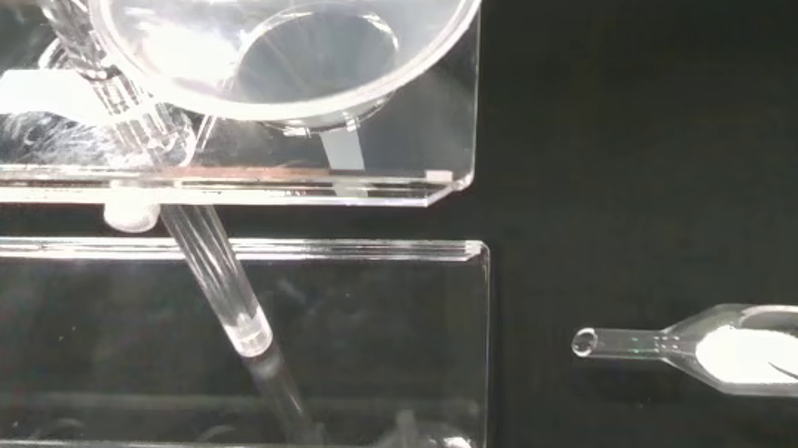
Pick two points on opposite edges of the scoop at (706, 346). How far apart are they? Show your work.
True span ≈ 3.0 cm
Edge pixels: (705, 383), (708, 309)
Span in pixels = √((708 - 705)² + (383 - 309)²) = 74 px
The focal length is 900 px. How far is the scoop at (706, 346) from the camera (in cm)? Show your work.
Depth = focal length × true span / span in pixels = 900 × 3.0 / 74 = 36.5 cm
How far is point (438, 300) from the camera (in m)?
0.400
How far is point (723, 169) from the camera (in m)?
0.441
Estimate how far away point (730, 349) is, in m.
0.373
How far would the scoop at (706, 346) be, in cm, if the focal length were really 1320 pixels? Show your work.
Depth = focal length × true span / span in pixels = 1320 × 3.0 / 74 = 53.5 cm
